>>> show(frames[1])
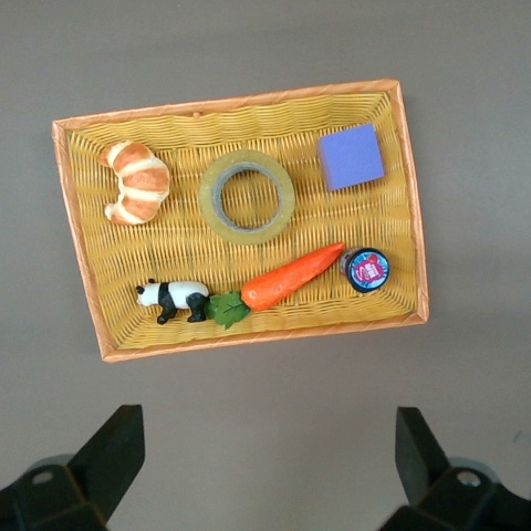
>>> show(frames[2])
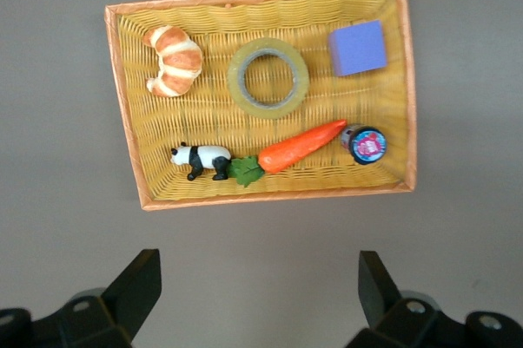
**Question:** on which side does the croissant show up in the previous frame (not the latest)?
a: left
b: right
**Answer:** a

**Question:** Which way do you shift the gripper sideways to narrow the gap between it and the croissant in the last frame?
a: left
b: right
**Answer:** a

